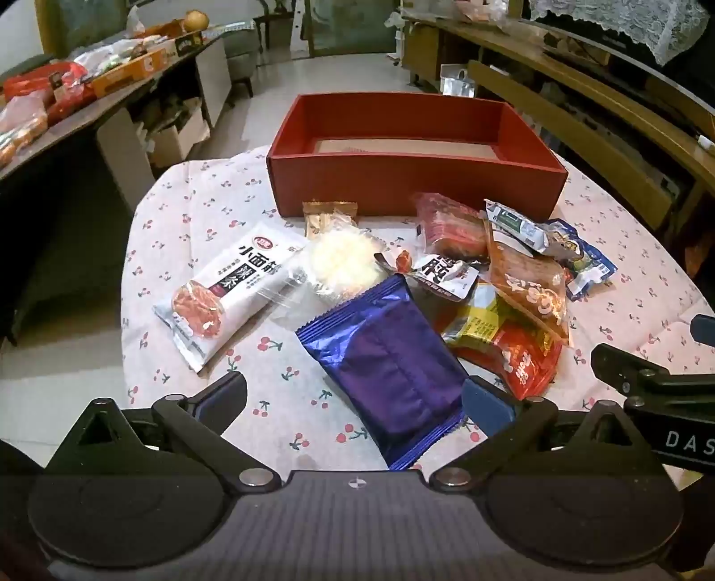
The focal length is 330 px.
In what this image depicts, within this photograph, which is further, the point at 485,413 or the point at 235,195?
the point at 235,195

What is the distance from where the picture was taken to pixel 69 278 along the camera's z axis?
1.603 ft

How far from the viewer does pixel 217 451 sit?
0.066 m

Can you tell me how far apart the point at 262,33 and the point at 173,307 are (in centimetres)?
365.4

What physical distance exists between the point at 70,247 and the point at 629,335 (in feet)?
2.623

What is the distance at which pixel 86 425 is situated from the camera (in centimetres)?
6.3

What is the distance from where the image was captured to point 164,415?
3.07 inches

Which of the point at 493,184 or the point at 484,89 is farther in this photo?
the point at 484,89

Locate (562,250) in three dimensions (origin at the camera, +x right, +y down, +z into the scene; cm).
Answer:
(17.2, -4.2, 23.9)

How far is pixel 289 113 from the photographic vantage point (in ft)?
1.077

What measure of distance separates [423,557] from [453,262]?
9.09 inches

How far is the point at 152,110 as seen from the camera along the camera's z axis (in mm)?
675

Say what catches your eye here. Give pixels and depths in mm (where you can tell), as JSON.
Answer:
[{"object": "white noodle-snack bag", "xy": [233, 295], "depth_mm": 234}, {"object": "small gold wrapper", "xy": [329, 217]}, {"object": "red box", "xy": [416, 183], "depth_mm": 287}]

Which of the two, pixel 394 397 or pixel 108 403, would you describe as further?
pixel 394 397

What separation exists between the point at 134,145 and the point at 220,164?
199 millimetres

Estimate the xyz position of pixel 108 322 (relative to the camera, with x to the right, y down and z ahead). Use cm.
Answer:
(-54.3, 4.7, 58.5)

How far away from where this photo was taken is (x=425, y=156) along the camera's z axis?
263 mm

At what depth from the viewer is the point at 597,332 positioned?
9.14 inches
